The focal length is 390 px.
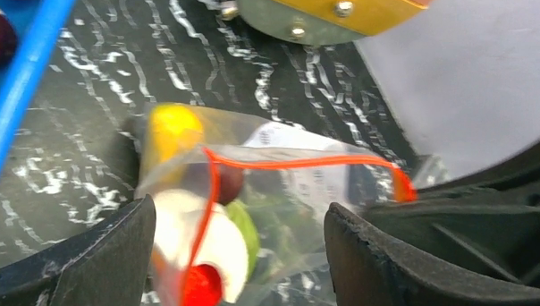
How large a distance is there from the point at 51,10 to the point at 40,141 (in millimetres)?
144

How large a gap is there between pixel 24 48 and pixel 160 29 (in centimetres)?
22.2

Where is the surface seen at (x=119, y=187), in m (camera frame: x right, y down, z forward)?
(-0.157, 0.036, 0.391)

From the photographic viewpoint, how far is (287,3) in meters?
0.447

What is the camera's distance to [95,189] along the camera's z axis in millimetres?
376

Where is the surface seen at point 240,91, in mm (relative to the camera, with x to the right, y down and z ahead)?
(-40, -81, 511)

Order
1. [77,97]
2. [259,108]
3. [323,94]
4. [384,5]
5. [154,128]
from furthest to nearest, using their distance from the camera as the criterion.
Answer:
[323,94] > [259,108] > [384,5] > [77,97] > [154,128]

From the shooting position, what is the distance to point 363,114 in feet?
2.172

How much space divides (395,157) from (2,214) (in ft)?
1.941

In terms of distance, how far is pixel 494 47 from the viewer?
60.1 centimetres

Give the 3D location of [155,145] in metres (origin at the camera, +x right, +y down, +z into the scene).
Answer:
(-0.104, -0.007, 0.343)

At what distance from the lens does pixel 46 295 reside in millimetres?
67

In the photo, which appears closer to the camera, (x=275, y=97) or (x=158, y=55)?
(x=158, y=55)

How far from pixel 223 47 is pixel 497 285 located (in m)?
0.474

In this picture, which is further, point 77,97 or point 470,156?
point 470,156

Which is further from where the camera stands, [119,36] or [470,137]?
[470,137]

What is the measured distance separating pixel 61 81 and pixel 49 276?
0.358 m

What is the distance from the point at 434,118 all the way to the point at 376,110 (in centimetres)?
11.5

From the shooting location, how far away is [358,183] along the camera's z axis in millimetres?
216

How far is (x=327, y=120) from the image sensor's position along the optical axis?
1.983ft

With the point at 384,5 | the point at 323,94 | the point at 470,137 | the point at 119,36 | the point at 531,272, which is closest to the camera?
the point at 531,272

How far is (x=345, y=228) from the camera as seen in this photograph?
0.385ft

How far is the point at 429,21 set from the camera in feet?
2.085
